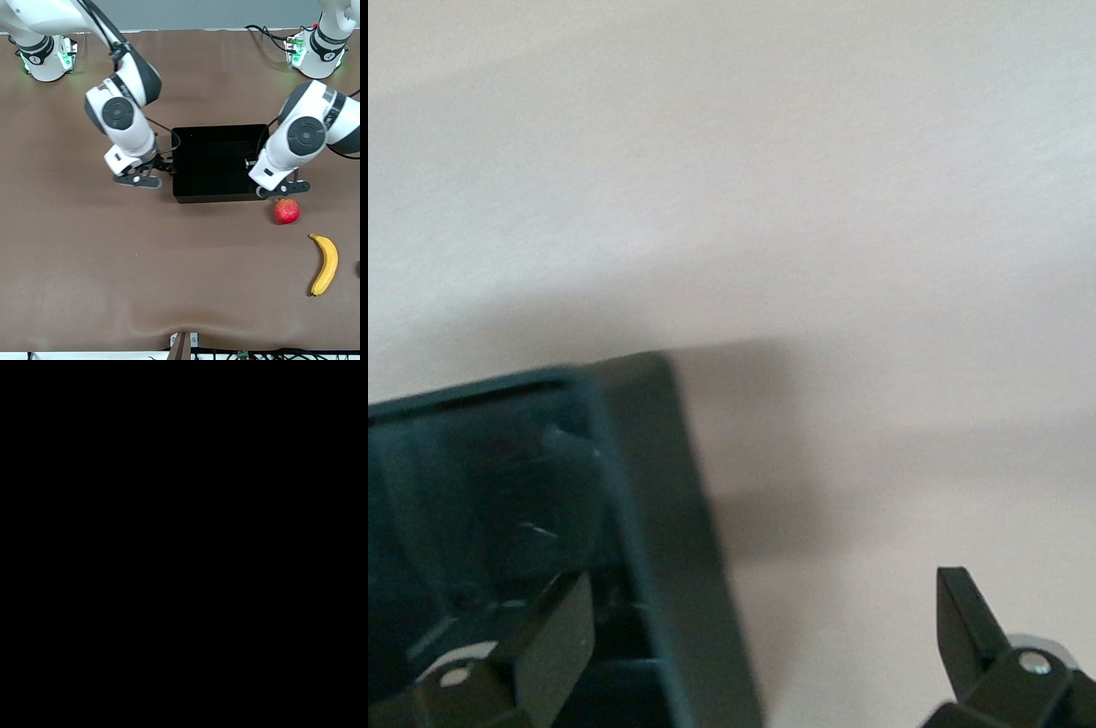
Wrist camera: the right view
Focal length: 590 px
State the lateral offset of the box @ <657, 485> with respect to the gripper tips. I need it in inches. left 1.8 inches
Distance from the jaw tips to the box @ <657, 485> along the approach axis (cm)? 6.9 centimetres
